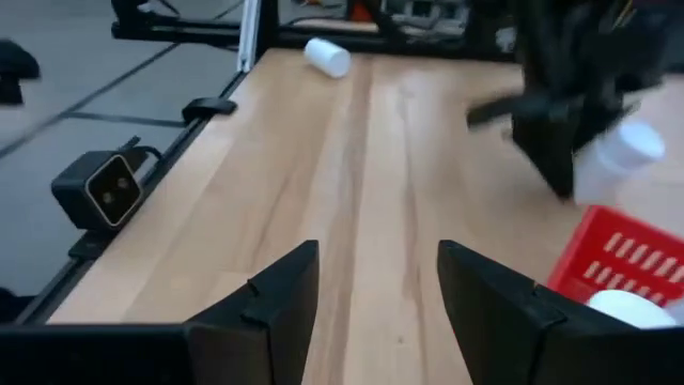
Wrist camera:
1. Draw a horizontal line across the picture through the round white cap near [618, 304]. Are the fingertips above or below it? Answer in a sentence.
The fingertips appear above the round white cap near [618, 304] in the picture.
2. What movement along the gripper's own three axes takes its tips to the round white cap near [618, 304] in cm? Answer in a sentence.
The gripper-frame move from the fingertips to the round white cap near [618, 304] is 10.7 centimetres to the right, 3.9 centimetres down and 2.5 centimetres forward.
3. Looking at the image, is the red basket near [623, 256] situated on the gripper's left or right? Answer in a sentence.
With the gripper as reference, the red basket sits to the right.
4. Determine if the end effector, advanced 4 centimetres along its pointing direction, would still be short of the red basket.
Yes
